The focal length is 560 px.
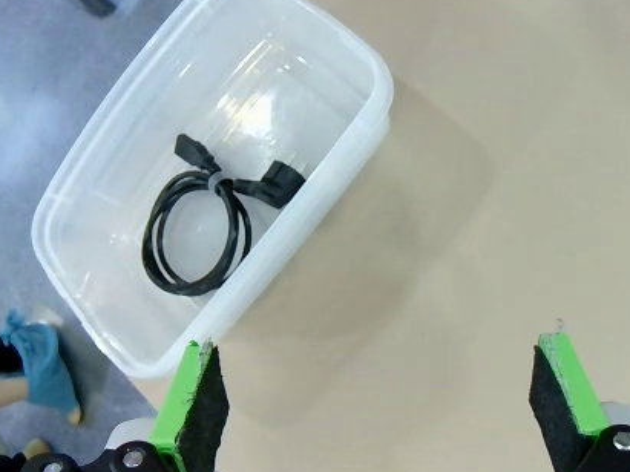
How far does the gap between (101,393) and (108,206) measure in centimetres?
131.2

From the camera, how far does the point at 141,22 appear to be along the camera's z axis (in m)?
1.729

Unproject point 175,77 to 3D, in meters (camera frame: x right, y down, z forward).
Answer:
(-0.136, -0.149, 0.507)

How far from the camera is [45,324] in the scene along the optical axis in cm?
169.4

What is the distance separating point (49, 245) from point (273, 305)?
22.4 cm

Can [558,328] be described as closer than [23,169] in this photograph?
Yes

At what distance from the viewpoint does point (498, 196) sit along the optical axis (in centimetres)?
46.9

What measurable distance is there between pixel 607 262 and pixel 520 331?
97 mm

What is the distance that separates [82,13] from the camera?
6.020 feet

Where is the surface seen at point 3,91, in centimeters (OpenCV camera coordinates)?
(-126.1, -55.4, 194.1)

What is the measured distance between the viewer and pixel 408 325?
486 millimetres

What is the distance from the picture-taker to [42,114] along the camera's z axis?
1.845 metres

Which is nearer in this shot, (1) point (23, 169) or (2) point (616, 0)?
(2) point (616, 0)

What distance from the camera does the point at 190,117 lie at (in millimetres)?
549

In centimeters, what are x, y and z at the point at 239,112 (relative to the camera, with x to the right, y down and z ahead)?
(-7.7, -12.4, 55.1)

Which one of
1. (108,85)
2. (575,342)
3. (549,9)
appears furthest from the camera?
(108,85)

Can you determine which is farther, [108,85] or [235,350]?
[108,85]

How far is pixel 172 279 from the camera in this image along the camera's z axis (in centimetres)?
53.2

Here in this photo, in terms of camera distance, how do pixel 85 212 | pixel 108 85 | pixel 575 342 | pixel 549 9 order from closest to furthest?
1. pixel 575 342
2. pixel 549 9
3. pixel 85 212
4. pixel 108 85

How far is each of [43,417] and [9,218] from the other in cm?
72.1

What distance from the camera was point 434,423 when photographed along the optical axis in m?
0.470

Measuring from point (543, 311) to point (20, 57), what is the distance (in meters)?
2.161

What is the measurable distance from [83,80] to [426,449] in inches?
69.47
